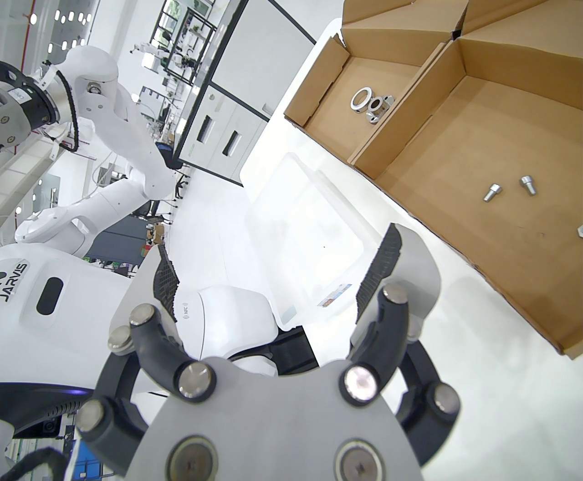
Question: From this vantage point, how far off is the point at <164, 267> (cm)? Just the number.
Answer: 10.4

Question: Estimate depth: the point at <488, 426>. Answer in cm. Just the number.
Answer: 19.4

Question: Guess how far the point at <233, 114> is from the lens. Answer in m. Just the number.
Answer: 0.951

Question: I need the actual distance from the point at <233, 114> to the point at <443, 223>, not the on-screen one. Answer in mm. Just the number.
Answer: 939

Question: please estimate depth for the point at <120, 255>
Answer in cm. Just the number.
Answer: 438.7

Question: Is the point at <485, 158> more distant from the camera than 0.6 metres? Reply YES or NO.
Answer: NO

